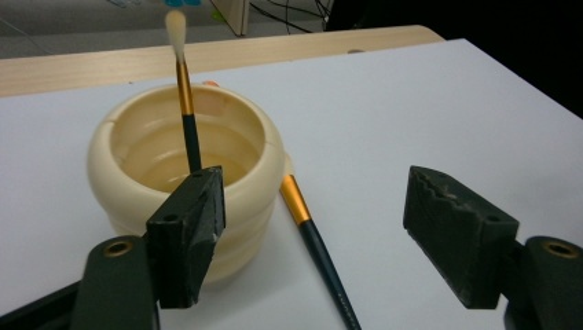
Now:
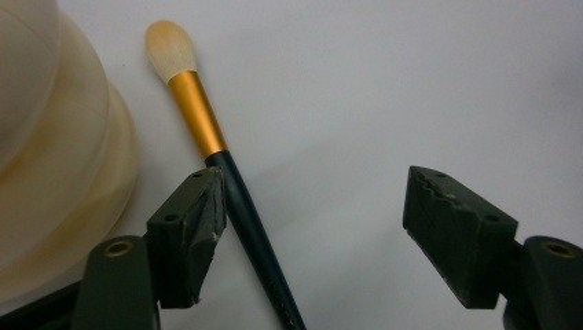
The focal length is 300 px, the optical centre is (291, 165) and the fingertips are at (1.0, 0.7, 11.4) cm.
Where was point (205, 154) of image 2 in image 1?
[297, 222]
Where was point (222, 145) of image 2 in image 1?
[308, 214]
